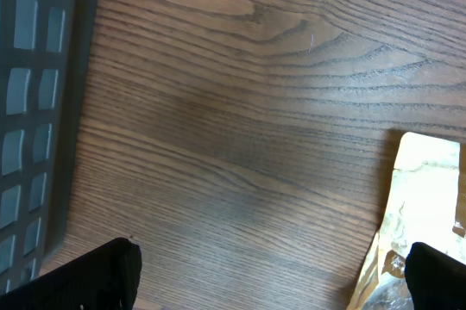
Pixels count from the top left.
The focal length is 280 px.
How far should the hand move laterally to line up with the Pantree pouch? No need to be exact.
Right 134 mm

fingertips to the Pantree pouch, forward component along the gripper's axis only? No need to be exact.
About 85 mm

